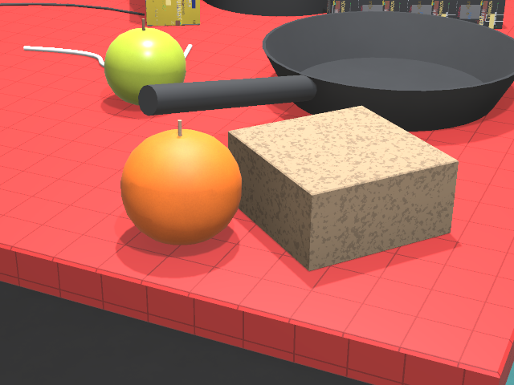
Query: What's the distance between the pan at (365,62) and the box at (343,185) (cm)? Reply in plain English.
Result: Somewhere around 39.7 centimeters.
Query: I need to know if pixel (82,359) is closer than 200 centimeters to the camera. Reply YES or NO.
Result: YES.
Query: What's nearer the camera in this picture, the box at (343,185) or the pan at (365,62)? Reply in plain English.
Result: The box is closer.
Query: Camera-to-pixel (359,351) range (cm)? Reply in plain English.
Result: Somewhere near 52.6 centimeters.
